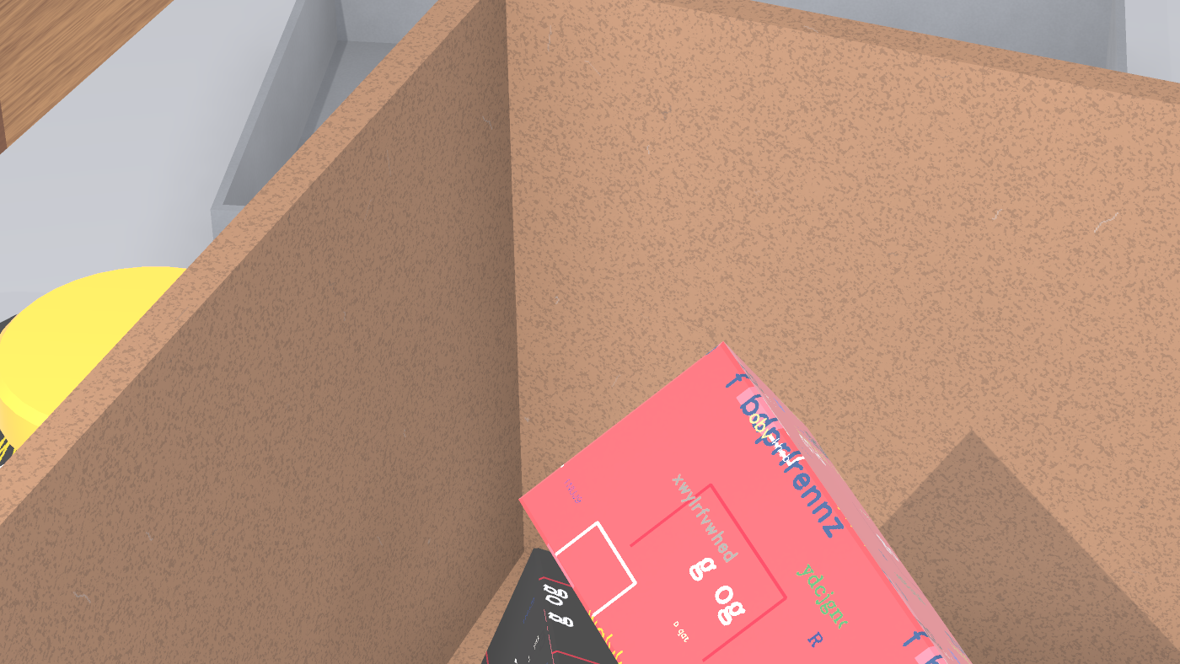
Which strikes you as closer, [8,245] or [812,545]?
[812,545]

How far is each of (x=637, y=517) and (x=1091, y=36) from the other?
1.543ft

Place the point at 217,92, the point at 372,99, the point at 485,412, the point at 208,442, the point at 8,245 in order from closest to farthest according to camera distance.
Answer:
the point at 208,442, the point at 372,99, the point at 485,412, the point at 8,245, the point at 217,92

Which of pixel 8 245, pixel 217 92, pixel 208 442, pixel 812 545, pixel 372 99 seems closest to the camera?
pixel 812 545

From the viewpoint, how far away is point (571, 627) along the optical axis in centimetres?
65.2

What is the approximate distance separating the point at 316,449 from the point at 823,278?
0.417 ft

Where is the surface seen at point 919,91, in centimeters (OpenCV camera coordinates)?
(7.1, -5.2, 65.9)

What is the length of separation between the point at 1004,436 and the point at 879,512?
42 millimetres

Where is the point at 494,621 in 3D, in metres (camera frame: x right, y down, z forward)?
(-0.024, 0.072, 0.760)

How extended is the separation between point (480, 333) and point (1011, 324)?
0.12 meters

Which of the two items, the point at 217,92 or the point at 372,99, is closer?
the point at 372,99

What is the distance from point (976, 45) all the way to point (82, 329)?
20.1 centimetres

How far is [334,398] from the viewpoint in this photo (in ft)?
2.13

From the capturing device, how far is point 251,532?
62.5cm

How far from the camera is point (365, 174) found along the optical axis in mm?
639

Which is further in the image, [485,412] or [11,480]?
[485,412]

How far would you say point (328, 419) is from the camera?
0.65 metres

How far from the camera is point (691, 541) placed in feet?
1.72

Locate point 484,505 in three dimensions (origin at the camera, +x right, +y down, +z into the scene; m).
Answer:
(-0.026, 0.042, 0.748)

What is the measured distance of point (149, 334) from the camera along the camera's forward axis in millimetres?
573

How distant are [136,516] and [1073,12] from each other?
1.533 ft

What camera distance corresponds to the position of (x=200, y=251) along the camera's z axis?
0.90 meters

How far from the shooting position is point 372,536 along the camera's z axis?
0.69 metres
